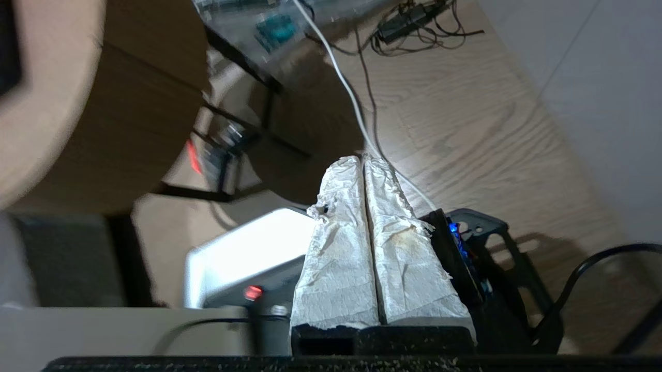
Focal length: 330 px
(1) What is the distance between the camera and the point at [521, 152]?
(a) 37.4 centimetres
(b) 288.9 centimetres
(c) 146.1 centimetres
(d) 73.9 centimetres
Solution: d
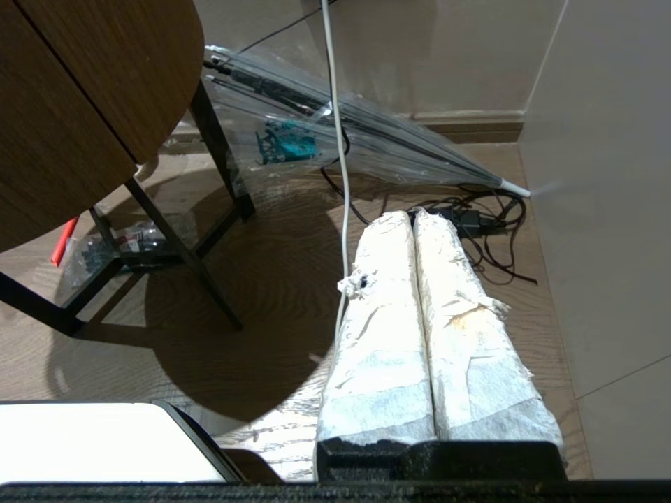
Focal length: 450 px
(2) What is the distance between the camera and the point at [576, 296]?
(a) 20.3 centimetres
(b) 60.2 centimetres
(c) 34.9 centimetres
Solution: b
